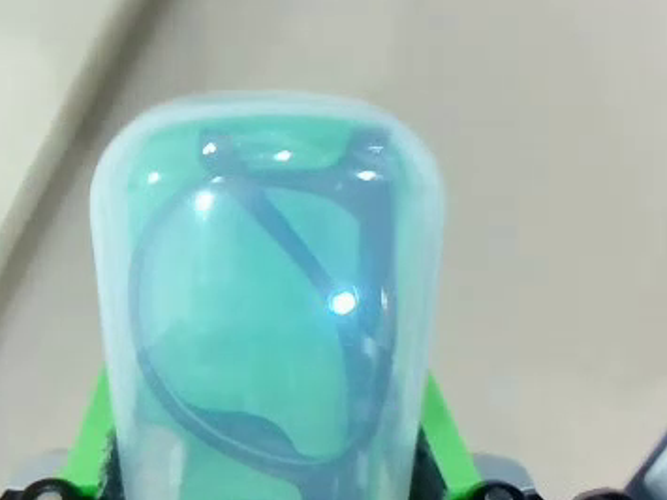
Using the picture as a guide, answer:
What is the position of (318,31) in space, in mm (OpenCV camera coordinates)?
(-6, -99, 296)

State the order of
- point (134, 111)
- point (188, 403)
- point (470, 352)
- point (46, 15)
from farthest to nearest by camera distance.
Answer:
point (470, 352) > point (134, 111) > point (46, 15) > point (188, 403)

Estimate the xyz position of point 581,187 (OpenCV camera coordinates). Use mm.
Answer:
(127, -32, 330)

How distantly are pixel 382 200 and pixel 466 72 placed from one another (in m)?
0.222

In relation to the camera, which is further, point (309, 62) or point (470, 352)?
point (470, 352)

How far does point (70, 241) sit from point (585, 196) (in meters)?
0.256

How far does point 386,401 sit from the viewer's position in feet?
0.383

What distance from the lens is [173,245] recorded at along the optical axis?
10.6 centimetres

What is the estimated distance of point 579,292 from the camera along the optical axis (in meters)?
0.344

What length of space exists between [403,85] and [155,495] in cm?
23.5

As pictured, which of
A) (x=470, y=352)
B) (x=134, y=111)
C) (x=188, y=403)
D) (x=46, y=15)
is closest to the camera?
(x=188, y=403)

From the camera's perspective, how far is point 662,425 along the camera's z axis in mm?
372

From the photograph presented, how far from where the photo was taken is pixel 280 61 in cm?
29.8

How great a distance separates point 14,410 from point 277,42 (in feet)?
0.749

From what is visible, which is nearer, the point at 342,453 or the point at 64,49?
the point at 342,453

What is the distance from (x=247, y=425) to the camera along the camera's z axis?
113mm

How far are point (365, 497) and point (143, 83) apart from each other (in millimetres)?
228

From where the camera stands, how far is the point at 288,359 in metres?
0.110

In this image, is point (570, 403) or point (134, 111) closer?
point (134, 111)

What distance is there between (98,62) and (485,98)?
181 millimetres

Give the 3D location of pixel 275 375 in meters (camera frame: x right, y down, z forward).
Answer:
(-0.009, 0.021, 0.111)

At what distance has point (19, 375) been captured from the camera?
316 millimetres

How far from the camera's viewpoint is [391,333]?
0.113 m
